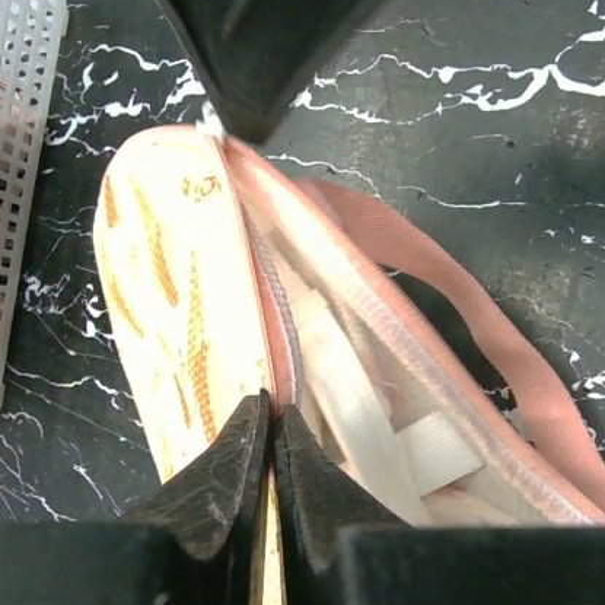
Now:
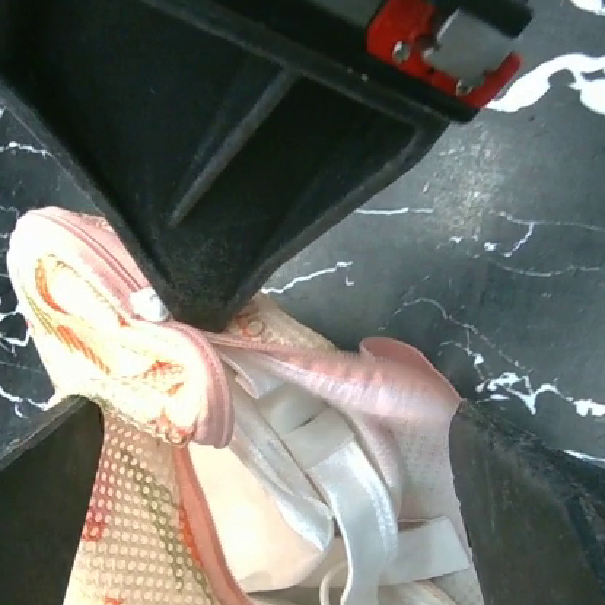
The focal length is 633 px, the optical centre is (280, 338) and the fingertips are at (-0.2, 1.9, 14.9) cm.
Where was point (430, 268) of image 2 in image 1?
[523, 263]
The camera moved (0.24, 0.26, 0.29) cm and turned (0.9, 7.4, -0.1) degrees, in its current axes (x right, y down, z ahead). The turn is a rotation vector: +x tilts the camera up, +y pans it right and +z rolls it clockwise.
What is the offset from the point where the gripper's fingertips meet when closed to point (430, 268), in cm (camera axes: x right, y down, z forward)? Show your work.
Match in image 1: (523, 263)
Lens distortion: small
With the camera's turn undone = (523, 263) rotated by (-0.9, -7.4, 0.1) degrees = (433, 276)
Disparity in y = 276 - 268 = 8 px, too small to triangulate
Depth by eye: about 25.3 cm
Right of the camera = (x - centre x) * depth / focal length = (430 - 280) * 25.3 / 633 = 6.0 cm
Down from the camera = (y - centre y) * depth / focal length = (268 - 338) * 25.3 / 633 = -2.8 cm
From the fingertips = (right, down, depth) - fingertips = (6.0, -2.8, 25.3) - (-0.2, 1.9, 14.9) = (6.2, -4.7, 10.4) cm
Is that point where the fingertips would close? no
